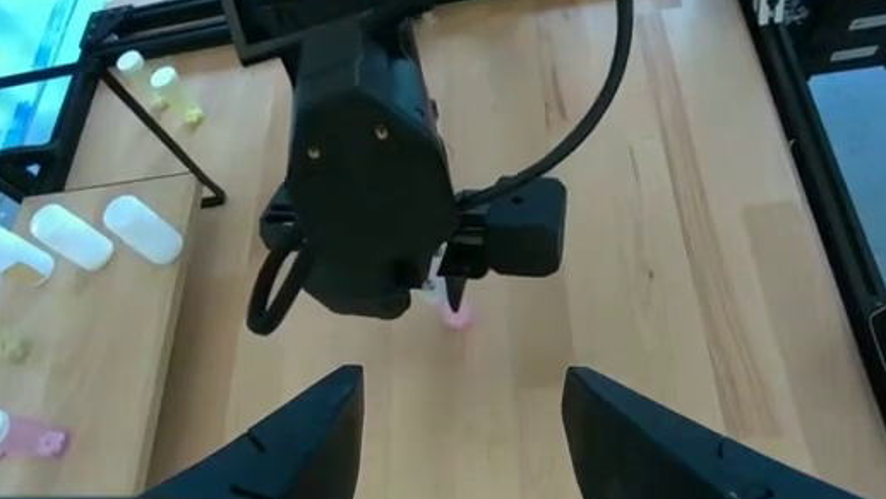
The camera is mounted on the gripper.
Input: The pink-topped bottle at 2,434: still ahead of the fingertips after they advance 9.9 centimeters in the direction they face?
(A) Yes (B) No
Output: (A) Yes
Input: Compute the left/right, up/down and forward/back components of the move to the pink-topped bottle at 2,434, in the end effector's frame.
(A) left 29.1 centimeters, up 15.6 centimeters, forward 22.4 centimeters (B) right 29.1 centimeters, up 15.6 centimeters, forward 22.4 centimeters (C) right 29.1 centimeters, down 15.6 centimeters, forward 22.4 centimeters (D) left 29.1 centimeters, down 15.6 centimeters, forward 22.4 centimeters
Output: (D) left 29.1 centimeters, down 15.6 centimeters, forward 22.4 centimeters
